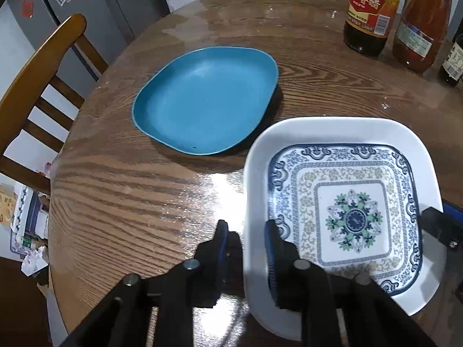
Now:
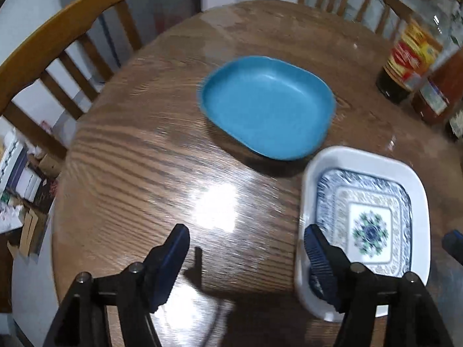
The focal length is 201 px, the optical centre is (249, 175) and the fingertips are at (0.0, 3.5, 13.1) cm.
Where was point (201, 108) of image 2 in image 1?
[135, 124]
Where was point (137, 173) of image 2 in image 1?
[103, 199]
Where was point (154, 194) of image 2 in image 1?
[117, 216]
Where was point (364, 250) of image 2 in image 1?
[346, 245]
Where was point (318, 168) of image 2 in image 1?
[262, 151]
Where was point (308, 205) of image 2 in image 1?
[250, 199]
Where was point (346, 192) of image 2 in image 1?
[311, 173]
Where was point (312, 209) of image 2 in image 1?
[261, 204]
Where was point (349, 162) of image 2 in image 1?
[310, 134]
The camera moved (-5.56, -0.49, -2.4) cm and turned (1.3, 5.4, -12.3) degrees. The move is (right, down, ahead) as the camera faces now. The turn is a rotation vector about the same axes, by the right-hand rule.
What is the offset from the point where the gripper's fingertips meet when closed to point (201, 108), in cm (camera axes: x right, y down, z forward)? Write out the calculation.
Match in image 1: (135, 124)
Lens distortion: too large to triangulate
Depth ≈ 20.0 cm
Right of the camera ≈ -5.0 cm
Down from the camera ≈ -7.0 cm
Offset = (right, down, depth) − fingertips = (-5.0, -7.0, 20.0) − (0.0, 3.5, 13.1) = (-5.0, -10.5, 6.9) cm
If I closed now, would that point be between the fingertips? no
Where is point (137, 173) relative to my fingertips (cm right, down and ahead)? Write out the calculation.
Match in image 1: (103, 199)
Lens distortion: too large to triangulate
Depth ≈ 16.5 cm
Right of the camera ≈ -10.4 cm
Down from the camera ≈ -0.1 cm
Offset = (right, down, depth) − fingertips = (-10.4, -0.1, 16.5) − (0.0, 3.5, 13.1) = (-10.4, -3.6, 3.4) cm
If I closed now, would that point be between the fingertips? no
